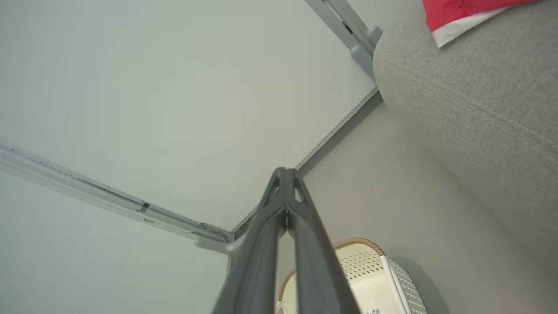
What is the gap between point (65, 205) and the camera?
0.667 metres

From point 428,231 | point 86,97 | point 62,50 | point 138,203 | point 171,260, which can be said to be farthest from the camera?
point 138,203

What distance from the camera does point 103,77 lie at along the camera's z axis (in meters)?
0.621

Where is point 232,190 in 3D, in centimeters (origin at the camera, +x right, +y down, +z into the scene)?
(-19.9, 14.3, 91.6)

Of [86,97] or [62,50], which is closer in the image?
[62,50]

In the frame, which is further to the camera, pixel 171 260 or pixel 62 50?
pixel 171 260

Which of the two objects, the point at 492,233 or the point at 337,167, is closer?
the point at 492,233

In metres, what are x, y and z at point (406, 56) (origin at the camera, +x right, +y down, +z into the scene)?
(0.177, -0.139, 0.290)

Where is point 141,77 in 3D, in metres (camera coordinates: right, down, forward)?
(-0.420, -0.244, 0.637)

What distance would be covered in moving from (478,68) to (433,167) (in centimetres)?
38.8

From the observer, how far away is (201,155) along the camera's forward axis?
80.8 cm

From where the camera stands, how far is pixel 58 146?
721mm

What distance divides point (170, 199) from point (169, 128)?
343mm

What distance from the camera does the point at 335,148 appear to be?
0.854 meters

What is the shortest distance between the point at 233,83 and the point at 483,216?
698 millimetres

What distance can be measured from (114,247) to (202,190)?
344 mm

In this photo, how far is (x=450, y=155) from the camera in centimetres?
25.6

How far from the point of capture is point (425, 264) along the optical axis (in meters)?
0.432

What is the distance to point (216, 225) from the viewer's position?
1.026 m

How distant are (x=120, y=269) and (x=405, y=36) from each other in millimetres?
931

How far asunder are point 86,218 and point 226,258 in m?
0.532

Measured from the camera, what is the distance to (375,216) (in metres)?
0.577

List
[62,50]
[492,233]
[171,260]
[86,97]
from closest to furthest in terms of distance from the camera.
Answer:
[492,233], [62,50], [86,97], [171,260]
